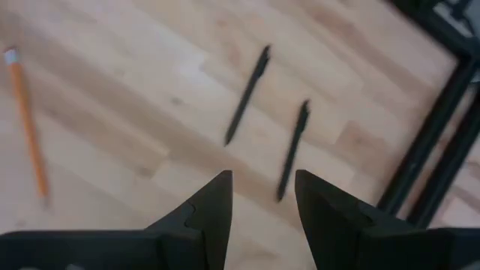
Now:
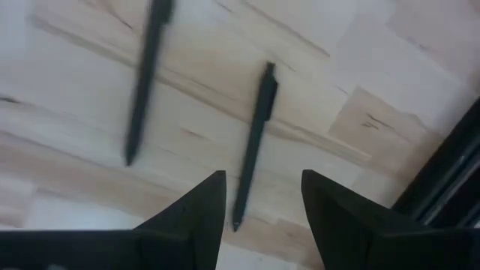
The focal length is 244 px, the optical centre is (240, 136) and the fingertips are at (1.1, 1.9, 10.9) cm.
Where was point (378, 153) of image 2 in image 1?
[365, 161]
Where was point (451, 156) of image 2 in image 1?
[407, 166]
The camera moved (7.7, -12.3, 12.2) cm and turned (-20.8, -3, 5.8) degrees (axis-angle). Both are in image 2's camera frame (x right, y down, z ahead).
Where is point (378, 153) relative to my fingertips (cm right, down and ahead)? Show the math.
Match in image 1: (365, 161)
Lens distortion: small
Corrected for the turn = (365, 161) rotated by (20.8, 3, -5.8) degrees = (384, 56)
Parallax in y = 56 - 153 = -97 px
Pixels from centre = 56 - 136 = -80 px
Depth = (focal length * move down - pixels from centre * move ahead) / parallax = (244 * (-12.3) - (-80) * 12.2) / (-97) = (-3001.2 - (-976)) / (-97) = -2025.2 / (-97) = 20.9 cm
Right of the camera = (x - centre x) * depth / focal length = (378 - 240) * 20.9 / 244 = 11.8 cm
Down from the camera = (y - centre y) * depth / focal length = (153 - 136) * 20.9 / 244 = 1.5 cm
From the fingertips = (right, down, depth) - fingertips = (11.8, 1.5, 20.9) - (1.1, 1.9, 10.9) = (10.7, -0.4, 10.0) cm
Is that point where the fingertips would close? no
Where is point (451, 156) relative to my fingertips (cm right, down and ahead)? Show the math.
Match in image 1: (407, 166)
Lens distortion: small
Corrected for the turn = (407, 166) rotated by (20.8, 3, -5.8) degrees = (431, 56)
Parallax in y = 56 - 156 = -100 px
Pixels from centre = 56 - 136 = -80 px
Depth = (focal length * move down - pixels from centre * move ahead) / parallax = (244 * (-12.3) - (-80) * 12.2) / (-100) = (-3001.2 - (-976)) / (-100) = -2025.2 / (-100) = 20.3 cm
Right of the camera = (x - centre x) * depth / focal length = (451 - 240) * 20.3 / 244 = 17.6 cm
Down from the camera = (y - centre y) * depth / focal length = (156 - 136) * 20.3 / 244 = 1.7 cm
From the fingertips = (right, down, depth) - fingertips = (17.6, 1.7, 20.3) - (1.1, 1.9, 10.9) = (16.5, -0.2, 9.4) cm
Is that point where the fingertips would close? no
